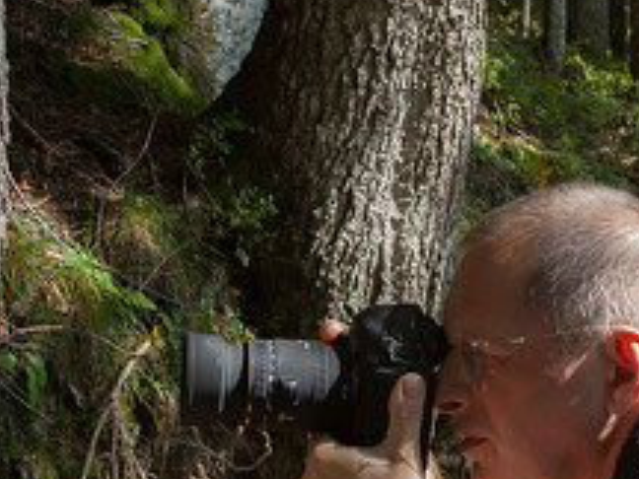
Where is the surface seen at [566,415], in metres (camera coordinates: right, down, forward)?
(0.38, 0.27, 1.98)

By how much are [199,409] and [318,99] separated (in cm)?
209

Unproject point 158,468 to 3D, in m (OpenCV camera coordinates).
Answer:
(-0.48, 0.69, 3.99)

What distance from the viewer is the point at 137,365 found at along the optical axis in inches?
154

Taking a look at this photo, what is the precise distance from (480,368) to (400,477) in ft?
0.71

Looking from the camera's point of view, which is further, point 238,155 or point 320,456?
point 238,155

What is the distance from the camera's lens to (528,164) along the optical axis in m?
7.99

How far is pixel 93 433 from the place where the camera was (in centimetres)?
369

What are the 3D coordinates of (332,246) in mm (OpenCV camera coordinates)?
(46, 26, 4330)

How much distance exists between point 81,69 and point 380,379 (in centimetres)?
334

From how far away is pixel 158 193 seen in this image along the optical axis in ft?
15.0

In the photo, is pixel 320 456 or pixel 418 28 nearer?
pixel 320 456

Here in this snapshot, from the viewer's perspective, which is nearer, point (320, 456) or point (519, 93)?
point (320, 456)

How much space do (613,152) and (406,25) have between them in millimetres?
5987

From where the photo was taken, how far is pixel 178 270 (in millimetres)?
4283

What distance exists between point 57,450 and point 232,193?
116 cm

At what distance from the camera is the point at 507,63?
33.8ft

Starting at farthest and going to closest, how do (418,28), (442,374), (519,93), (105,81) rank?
(519,93) > (105,81) > (418,28) > (442,374)

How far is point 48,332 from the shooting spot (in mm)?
3732

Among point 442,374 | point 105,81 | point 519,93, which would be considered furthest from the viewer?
point 519,93

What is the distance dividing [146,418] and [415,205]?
108 cm

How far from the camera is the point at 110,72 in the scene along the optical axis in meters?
5.31

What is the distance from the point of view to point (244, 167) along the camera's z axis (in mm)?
4511
